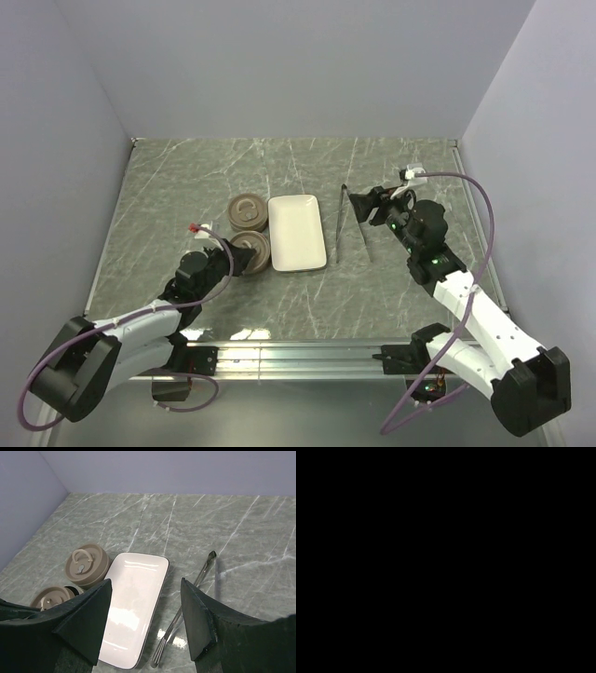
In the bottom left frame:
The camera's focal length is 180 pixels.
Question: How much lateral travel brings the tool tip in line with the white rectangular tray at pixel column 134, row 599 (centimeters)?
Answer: Probably 3.4 cm left.

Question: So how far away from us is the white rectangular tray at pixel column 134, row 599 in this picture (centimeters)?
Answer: It's 42.0 cm away.

